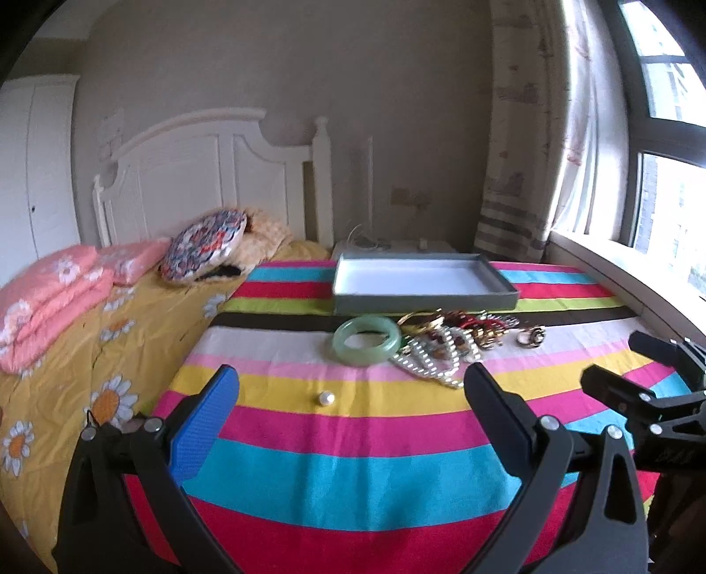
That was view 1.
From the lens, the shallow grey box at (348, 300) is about 14.9 inches away.
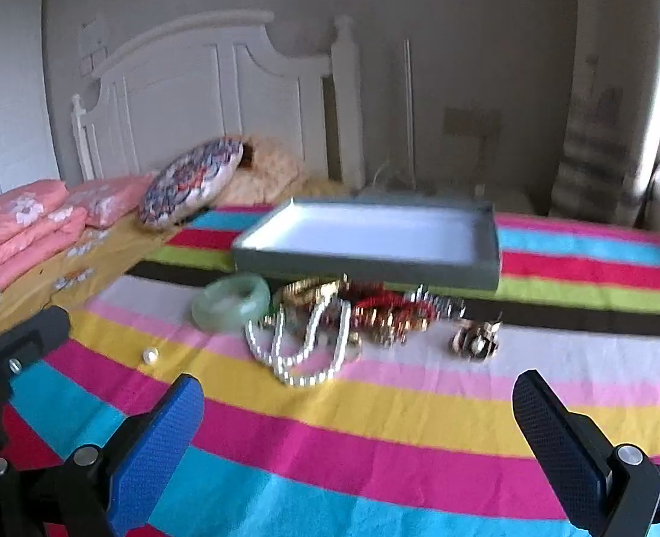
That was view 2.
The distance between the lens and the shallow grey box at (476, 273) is 12.9 inches.
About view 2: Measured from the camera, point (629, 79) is 20.1 inches away.
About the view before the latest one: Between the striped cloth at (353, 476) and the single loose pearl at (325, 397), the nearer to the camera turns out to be the striped cloth.
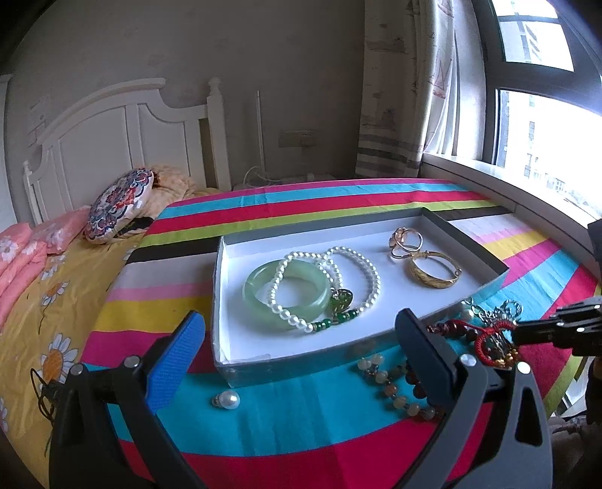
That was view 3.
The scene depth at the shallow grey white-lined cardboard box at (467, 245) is 9.2 inches.
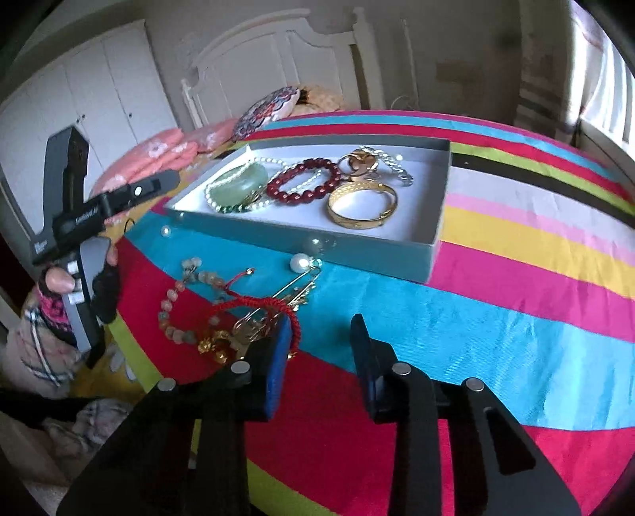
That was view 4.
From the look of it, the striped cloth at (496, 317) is 4.3 inches from the camera.
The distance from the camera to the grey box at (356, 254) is 5.8 inches.
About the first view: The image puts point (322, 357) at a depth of 12.5 inches.
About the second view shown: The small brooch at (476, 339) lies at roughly 9.9 inches from the camera.
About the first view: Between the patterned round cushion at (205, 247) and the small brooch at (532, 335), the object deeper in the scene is the patterned round cushion.
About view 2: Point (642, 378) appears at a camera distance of 8.0 inches.
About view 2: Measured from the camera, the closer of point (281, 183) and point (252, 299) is point (252, 299).
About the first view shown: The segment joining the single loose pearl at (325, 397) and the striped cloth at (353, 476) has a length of 3.4 inches.
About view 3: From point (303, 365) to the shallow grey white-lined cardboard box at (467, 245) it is 9.5 inches.
